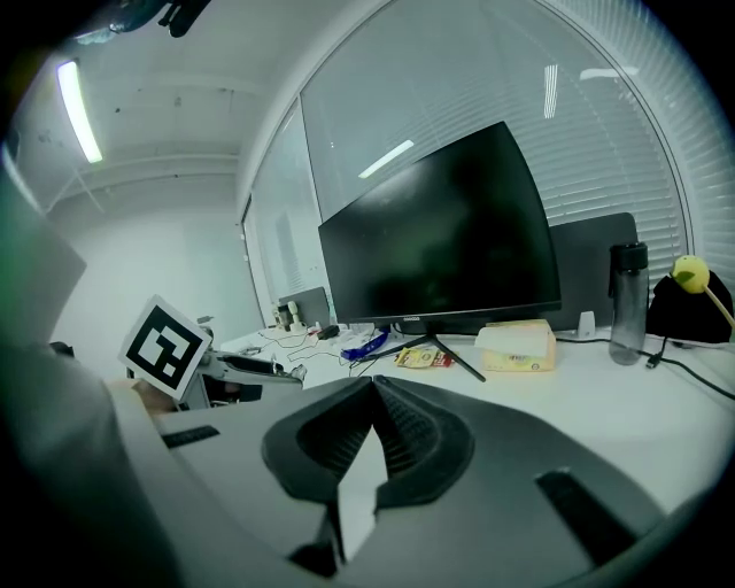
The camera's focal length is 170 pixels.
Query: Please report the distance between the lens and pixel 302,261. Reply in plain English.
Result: Pixel 302,261 has a depth from the camera of 111.3 centimetres.
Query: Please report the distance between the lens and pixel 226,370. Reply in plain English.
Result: Pixel 226,370 has a depth from the camera of 13.5 centimetres.
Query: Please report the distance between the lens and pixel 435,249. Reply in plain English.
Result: Pixel 435,249 has a depth from the camera of 34.1 centimetres.
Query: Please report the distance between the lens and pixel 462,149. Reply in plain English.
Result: Pixel 462,149 has a depth from the camera of 26.0 centimetres.
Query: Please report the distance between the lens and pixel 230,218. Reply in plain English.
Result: Pixel 230,218 has a depth from the camera of 213.8 centimetres.
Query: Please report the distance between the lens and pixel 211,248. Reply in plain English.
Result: Pixel 211,248 has a depth from the camera of 195.8 centimetres.
